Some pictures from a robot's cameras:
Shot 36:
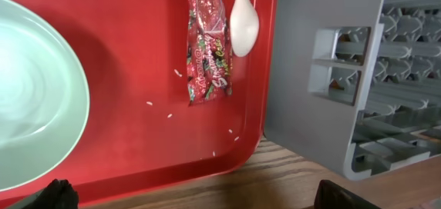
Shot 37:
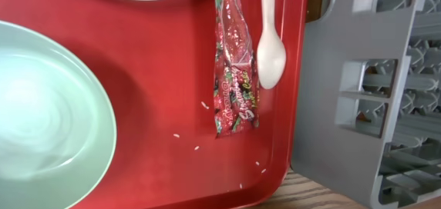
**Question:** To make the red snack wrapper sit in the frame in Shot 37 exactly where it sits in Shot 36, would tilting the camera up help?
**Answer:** no

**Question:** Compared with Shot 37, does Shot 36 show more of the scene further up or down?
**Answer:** down

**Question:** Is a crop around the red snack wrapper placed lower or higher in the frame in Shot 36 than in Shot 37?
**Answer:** higher

